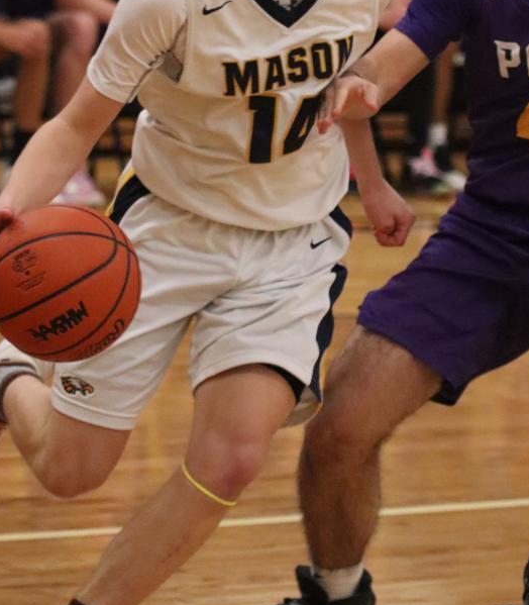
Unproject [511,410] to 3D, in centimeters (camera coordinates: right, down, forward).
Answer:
(72, 31, 1163)

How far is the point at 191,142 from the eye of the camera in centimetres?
744

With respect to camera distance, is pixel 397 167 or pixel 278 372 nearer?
pixel 278 372

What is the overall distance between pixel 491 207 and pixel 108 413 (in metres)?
0.93

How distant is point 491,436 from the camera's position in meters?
11.0

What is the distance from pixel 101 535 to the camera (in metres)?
9.06

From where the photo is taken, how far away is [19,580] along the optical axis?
8408 millimetres

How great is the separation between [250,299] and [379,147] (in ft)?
44.3

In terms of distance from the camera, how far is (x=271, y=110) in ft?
24.0

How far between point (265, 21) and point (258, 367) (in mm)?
624

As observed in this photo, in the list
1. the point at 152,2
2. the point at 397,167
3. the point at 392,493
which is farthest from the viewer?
the point at 397,167

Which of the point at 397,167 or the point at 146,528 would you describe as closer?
the point at 146,528

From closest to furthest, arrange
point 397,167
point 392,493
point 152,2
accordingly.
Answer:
point 152,2, point 392,493, point 397,167

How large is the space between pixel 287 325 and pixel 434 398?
45cm

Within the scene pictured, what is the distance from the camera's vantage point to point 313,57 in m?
7.33

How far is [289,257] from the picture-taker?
7515 millimetres

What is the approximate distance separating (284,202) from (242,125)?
0.75 feet

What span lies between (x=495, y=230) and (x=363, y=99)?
66 centimetres

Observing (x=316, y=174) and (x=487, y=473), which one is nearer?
(x=316, y=174)

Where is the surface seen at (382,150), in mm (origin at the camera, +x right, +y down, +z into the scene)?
(622, -801, 21146)

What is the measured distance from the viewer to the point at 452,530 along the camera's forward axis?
923cm

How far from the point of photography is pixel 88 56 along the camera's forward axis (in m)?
19.1

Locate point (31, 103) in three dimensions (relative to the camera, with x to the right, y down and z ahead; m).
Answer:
(-1.10, -0.94, 18.93)
